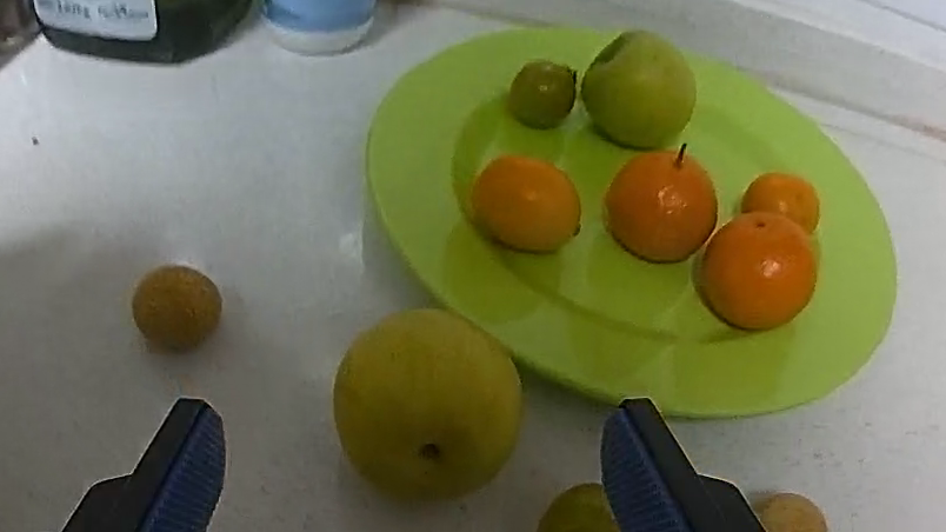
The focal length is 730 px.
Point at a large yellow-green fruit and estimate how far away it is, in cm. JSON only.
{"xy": [425, 400], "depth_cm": 16.9}
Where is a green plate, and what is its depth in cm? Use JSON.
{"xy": [614, 326], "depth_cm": 23.2}
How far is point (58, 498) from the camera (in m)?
0.179
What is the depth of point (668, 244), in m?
0.246
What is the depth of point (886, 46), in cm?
34.5
